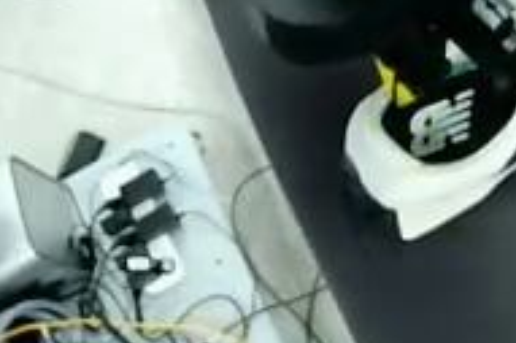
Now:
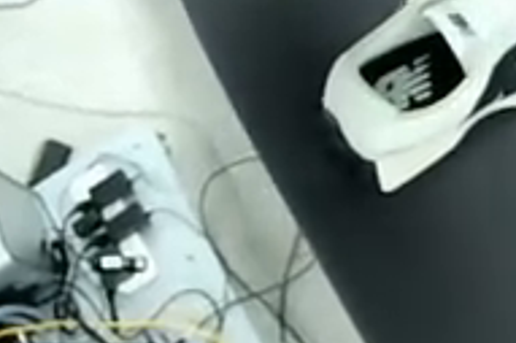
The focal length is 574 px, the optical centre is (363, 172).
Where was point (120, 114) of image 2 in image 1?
[155, 109]
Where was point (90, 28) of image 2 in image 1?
[129, 19]
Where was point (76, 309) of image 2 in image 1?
[101, 307]
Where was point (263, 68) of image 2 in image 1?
[290, 96]
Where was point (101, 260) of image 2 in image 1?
[128, 260]
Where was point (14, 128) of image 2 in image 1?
[48, 117]
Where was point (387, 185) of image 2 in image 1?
[408, 233]
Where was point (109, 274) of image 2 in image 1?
[135, 274]
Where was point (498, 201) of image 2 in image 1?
out of view
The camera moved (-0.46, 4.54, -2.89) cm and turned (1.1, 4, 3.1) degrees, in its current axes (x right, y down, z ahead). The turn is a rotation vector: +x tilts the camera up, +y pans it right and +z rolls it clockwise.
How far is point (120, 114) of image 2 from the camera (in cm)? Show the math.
Match in image 1: (155, 109)
Lens distortion: too large to triangulate
Depth ≈ 131.7 cm
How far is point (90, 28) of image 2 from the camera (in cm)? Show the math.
Match in image 1: (129, 19)
Lens distortion: too large to triangulate
Depth ≈ 139.9 cm
